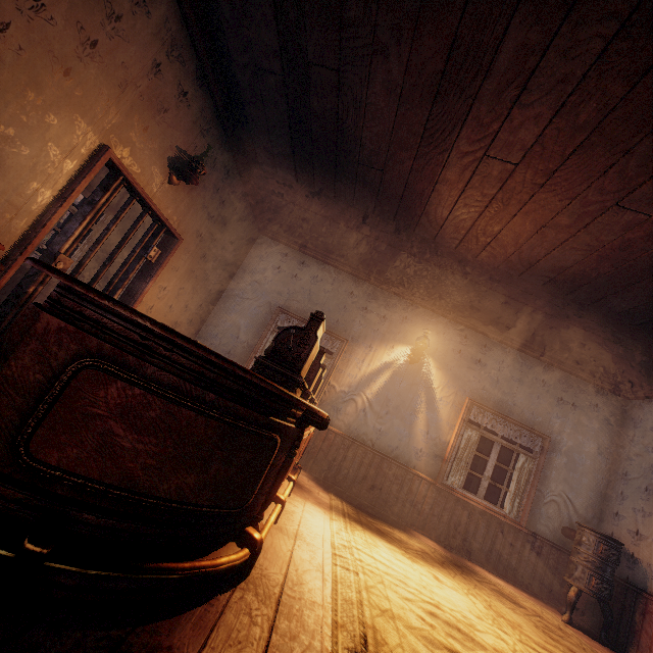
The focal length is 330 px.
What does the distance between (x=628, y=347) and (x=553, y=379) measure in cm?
141

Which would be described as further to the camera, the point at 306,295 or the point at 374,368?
the point at 306,295

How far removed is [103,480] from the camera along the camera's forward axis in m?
1.23

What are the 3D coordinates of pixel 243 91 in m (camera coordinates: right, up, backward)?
(-1.02, 2.88, -3.99)

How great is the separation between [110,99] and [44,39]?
61cm

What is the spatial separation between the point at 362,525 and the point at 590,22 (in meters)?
4.95

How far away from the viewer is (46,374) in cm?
122

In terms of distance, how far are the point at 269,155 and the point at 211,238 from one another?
161 cm

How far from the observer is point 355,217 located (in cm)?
526

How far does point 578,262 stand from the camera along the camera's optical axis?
3969 millimetres

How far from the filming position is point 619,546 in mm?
4680

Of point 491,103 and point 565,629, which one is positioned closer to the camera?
point 491,103

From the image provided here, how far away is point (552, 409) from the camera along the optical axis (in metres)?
6.04

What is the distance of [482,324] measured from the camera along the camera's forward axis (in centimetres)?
639

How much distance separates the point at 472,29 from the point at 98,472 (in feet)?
11.8

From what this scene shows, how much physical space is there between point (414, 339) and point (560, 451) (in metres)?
3.21

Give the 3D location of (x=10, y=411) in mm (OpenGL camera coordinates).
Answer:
(-1142, -308, -1181)

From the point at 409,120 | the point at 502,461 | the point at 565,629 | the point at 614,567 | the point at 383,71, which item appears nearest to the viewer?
the point at 383,71

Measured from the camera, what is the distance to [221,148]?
466cm

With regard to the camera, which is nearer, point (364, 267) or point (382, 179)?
point (382, 179)

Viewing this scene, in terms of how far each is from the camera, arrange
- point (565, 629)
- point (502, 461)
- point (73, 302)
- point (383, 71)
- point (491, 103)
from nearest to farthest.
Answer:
point (73, 302) → point (491, 103) → point (383, 71) → point (565, 629) → point (502, 461)

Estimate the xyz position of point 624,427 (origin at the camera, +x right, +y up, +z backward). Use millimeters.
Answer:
(5374, -1810, -5879)

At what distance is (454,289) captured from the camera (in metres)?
5.80
